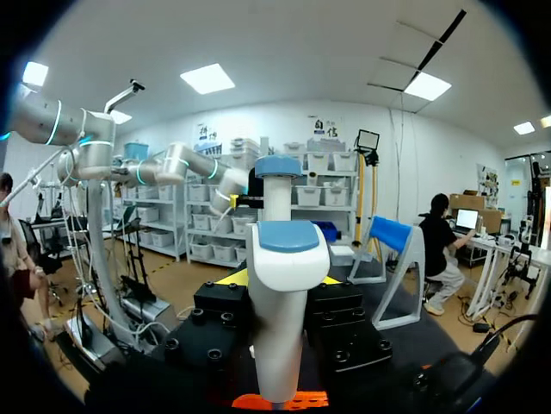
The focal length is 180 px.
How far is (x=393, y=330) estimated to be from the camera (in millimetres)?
305

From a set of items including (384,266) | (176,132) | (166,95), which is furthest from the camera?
(176,132)

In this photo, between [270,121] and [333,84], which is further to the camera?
[270,121]

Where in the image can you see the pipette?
[281, 284]

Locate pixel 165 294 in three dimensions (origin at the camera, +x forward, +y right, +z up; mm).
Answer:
(1495, -1227, -1006)

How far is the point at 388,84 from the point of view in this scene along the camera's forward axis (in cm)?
176.4

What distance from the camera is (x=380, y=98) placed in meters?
2.21

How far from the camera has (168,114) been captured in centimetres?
284.7

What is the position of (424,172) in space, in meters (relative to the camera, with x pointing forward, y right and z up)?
(2.341, 2.467, 0.498)

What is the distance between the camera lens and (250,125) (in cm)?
277.7

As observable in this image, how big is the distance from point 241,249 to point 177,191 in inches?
58.22

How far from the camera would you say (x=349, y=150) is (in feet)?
8.32

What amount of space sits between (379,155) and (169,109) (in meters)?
3.77

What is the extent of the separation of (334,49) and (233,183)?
188.3 cm

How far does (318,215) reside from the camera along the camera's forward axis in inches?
105.06

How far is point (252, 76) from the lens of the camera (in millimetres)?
1992

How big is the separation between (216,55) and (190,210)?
2.43m

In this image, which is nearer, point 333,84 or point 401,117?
point 333,84
